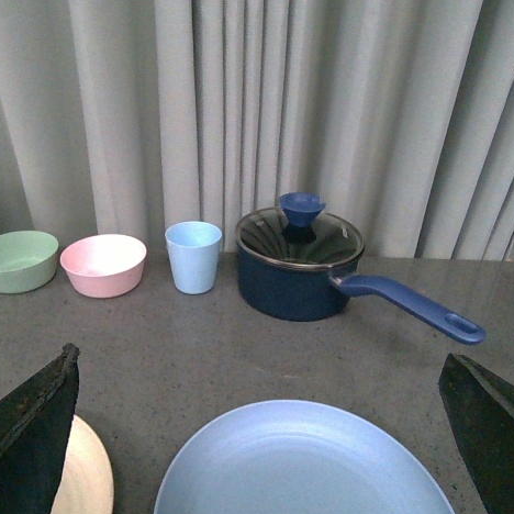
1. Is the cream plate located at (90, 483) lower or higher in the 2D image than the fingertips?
lower
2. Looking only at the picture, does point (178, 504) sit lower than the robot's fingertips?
yes
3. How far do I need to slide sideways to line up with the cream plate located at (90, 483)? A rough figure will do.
0.11 m left
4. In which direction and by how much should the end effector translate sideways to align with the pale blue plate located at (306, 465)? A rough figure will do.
0.07 m right
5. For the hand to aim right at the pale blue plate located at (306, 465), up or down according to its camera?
down
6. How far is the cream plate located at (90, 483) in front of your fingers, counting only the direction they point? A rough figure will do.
0.13 m
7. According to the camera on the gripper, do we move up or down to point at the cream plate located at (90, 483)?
down
